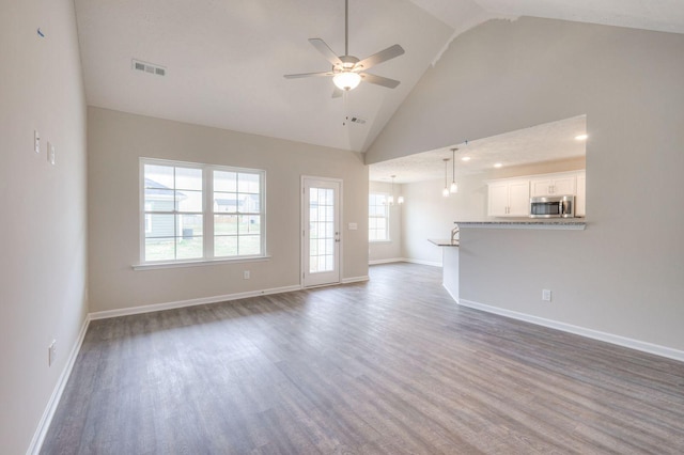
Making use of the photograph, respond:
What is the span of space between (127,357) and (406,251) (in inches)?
311

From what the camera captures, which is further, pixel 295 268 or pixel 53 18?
pixel 295 268

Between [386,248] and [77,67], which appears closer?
[77,67]

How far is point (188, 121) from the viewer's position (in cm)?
461

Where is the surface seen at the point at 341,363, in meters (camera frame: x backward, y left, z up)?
(-2.84, 0.00, -1.25)

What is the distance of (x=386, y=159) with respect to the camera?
19.9 feet

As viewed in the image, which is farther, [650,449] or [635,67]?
[635,67]

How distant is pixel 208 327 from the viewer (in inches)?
150

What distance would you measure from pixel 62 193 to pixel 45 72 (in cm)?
97

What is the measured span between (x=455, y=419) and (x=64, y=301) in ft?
10.4

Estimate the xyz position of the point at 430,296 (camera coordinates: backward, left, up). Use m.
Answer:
(-5.27, -1.50, -1.18)

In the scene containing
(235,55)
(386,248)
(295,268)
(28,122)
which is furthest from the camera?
(386,248)

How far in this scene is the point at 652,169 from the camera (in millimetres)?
3031

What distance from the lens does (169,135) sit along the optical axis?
450 cm

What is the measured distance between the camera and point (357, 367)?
275 centimetres

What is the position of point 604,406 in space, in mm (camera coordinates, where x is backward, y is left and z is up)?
(-2188, -1858, -1268)

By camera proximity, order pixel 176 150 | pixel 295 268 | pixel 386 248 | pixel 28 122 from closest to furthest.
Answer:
1. pixel 28 122
2. pixel 176 150
3. pixel 295 268
4. pixel 386 248

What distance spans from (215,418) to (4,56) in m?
2.27

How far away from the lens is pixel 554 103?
3.65 m

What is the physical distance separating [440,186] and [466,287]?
4545 mm

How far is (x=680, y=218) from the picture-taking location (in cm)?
290

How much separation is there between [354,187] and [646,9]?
467 cm

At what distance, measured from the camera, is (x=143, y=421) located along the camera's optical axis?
204 cm
